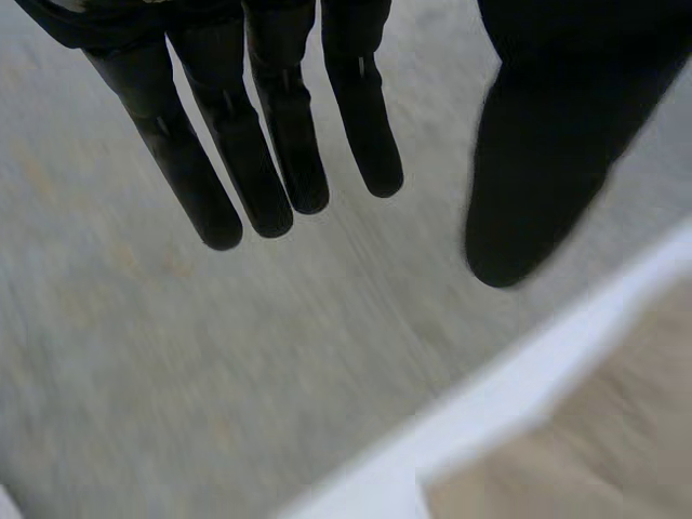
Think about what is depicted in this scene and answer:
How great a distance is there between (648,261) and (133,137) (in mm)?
864

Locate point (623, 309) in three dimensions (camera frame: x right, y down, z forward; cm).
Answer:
(41.6, 7.0, 63.3)

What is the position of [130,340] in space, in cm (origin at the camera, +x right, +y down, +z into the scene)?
(-30.2, 10.7, 58.7)

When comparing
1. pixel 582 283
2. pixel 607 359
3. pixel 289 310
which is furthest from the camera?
pixel 582 283

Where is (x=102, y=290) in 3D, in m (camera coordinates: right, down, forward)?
(-0.338, 0.037, 0.582)

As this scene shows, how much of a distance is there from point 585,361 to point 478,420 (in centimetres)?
16.1

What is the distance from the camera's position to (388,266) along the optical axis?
2.233 feet

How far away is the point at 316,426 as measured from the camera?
64.1cm

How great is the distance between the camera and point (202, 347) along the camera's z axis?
60.9 cm

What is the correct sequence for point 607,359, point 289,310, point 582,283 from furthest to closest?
point 582,283
point 289,310
point 607,359

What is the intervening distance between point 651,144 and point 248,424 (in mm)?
892

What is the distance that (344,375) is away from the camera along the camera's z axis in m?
0.655

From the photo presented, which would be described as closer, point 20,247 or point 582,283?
point 20,247

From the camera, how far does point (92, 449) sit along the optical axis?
22.43 inches

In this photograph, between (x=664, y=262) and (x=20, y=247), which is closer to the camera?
(x=20, y=247)

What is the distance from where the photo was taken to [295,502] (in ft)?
2.047

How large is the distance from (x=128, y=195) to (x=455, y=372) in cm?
57.0

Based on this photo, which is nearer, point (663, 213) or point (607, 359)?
point (607, 359)

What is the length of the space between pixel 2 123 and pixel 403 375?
26.48 inches

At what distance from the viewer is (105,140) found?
1.945 ft

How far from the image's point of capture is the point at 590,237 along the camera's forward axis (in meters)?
0.773

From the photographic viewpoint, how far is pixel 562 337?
2.141 feet

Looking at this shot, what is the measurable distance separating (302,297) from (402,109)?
13.77 inches
